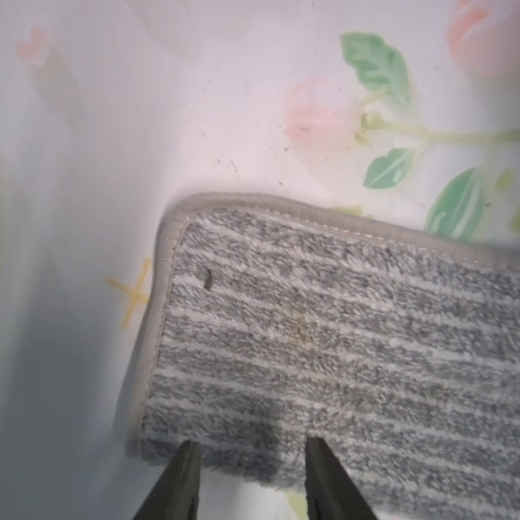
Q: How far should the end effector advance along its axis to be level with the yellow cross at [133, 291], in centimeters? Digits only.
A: 5.3
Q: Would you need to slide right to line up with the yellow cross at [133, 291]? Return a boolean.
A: False
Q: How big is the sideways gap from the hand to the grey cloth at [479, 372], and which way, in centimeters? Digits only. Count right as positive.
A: +9.2
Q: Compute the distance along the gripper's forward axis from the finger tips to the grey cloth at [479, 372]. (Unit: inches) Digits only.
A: 1.0
